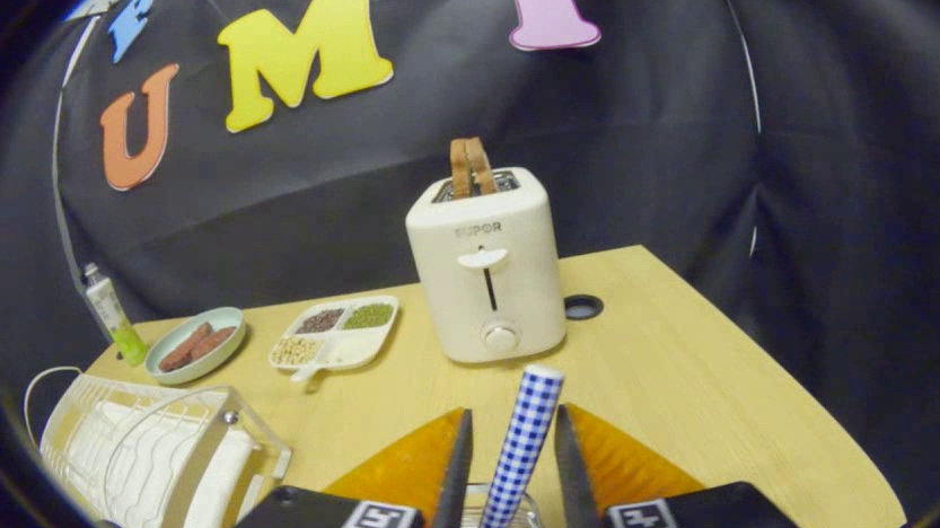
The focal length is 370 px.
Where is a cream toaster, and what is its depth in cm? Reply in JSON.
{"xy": [483, 236], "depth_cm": 27.0}
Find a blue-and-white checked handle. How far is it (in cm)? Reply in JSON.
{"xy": [543, 380], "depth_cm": 10.1}
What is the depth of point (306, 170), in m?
0.544
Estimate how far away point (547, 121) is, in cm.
56.8
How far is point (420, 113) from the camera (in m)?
0.535
